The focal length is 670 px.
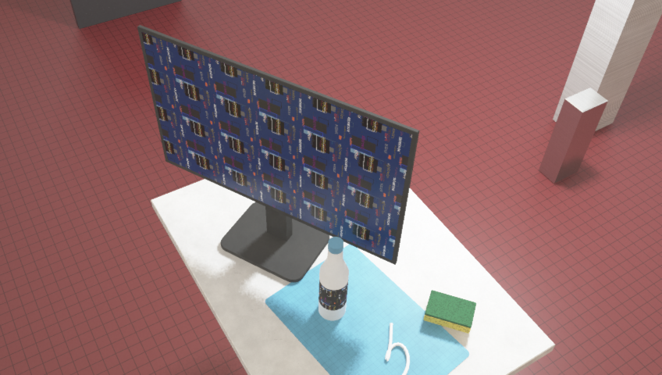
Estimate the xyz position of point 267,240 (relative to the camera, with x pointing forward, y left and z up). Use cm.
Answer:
(156.4, 14.9, -12.4)

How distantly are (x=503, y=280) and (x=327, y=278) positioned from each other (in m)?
1.220

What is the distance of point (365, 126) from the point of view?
1.173 m

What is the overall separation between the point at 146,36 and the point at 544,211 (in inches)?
70.81

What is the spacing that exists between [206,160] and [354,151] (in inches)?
16.40

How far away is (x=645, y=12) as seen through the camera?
248.8 centimetres

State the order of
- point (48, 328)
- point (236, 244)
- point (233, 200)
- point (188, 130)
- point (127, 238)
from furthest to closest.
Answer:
point (127, 238) → point (48, 328) → point (233, 200) → point (236, 244) → point (188, 130)

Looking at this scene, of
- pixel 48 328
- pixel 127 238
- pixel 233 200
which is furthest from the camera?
pixel 127 238

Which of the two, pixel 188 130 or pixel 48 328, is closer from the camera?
pixel 188 130

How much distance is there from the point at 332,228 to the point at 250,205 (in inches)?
11.80

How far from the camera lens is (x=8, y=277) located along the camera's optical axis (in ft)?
7.583

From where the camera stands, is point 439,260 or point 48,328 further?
point 48,328

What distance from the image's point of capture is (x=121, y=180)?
2640mm

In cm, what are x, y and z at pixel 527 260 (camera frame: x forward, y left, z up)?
(243.2, -71.6, -26.6)

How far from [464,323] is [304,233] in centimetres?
42.7

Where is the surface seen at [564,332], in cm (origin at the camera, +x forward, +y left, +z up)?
(223.1, -78.2, -48.5)

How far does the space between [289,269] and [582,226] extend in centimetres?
148.7

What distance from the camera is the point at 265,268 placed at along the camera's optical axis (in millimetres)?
1510

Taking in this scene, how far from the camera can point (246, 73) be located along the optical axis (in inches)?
48.82

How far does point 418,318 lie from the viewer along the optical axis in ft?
4.734

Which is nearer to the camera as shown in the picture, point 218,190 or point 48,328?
point 218,190

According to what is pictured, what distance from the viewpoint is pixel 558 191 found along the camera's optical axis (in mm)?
2676

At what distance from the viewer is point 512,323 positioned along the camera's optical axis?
56.84 inches
